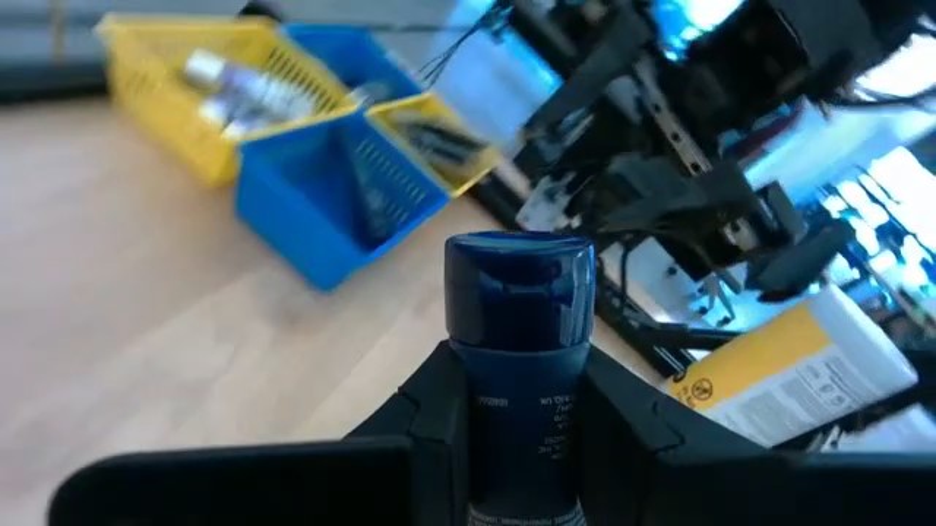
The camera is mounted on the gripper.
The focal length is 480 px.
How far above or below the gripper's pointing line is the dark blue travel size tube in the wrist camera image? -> up by 27 mm
